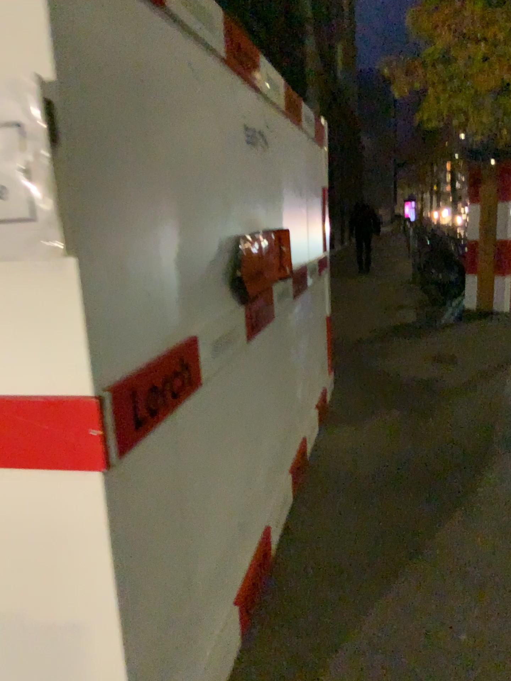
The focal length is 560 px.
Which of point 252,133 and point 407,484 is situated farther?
point 407,484

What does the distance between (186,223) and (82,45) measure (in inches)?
25.7

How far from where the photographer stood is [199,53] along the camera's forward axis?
1690mm

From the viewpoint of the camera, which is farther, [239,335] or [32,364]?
[239,335]

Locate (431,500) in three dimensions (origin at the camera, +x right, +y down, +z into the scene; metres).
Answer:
(0.90, 0.85, 2.86)

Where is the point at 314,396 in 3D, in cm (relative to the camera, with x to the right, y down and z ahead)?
(48, 51, 453)

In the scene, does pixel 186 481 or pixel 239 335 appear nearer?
pixel 186 481

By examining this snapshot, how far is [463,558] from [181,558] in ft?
4.70

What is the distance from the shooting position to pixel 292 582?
226cm

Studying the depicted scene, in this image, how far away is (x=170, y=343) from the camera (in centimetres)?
145

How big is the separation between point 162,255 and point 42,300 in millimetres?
393

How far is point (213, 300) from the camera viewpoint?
1817 millimetres

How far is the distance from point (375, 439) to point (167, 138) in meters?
2.75

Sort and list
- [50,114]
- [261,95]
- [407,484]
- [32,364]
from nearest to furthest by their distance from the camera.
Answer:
[50,114] → [32,364] → [261,95] → [407,484]

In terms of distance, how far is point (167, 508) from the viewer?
146 cm

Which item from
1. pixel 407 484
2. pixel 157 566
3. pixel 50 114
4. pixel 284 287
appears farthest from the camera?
pixel 284 287

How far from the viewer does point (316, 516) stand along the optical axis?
2768 millimetres

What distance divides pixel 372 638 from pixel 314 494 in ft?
3.61

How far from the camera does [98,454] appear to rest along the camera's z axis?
1116mm

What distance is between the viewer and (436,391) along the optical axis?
4.56m

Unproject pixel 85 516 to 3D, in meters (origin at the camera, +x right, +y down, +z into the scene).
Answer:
(-0.34, 0.37, 1.14)

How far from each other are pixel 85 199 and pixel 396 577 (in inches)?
76.9

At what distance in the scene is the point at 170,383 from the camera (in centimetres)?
142
